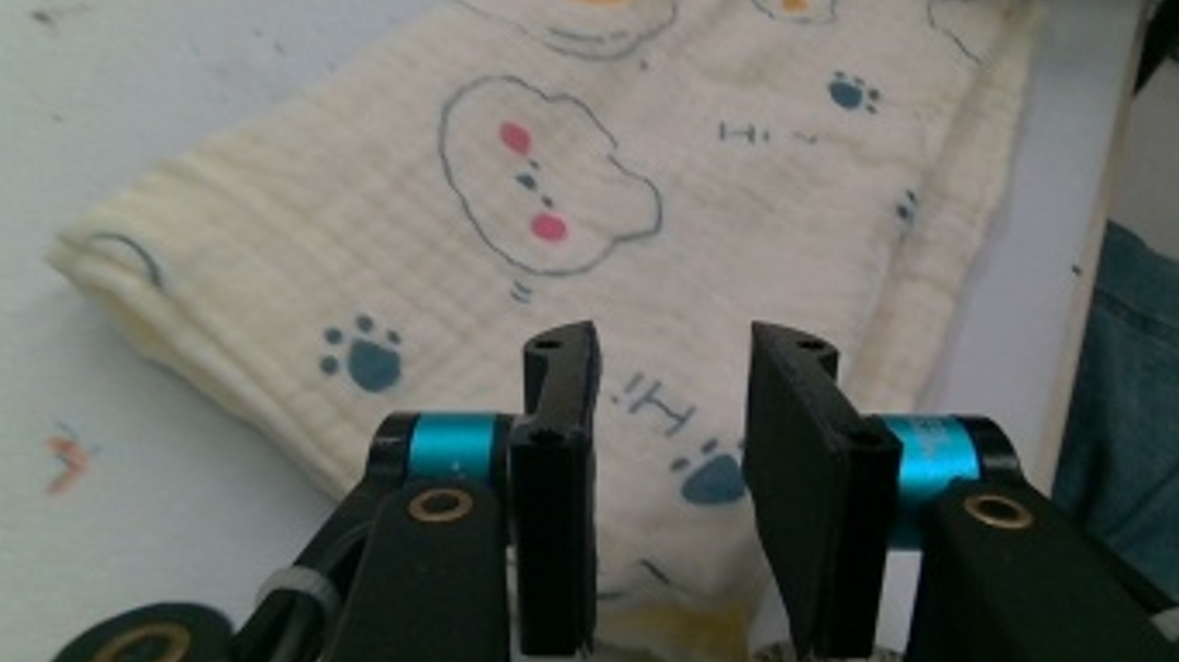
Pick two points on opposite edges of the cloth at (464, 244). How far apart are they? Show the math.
Actual size ≈ 16.9 cm
Edges: (161, 166), (932, 365)
Apparent size = √((932 - 161)² + (365 - 166)²) = 796 px
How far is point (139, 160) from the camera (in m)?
0.17
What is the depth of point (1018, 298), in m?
0.18
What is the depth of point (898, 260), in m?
0.18
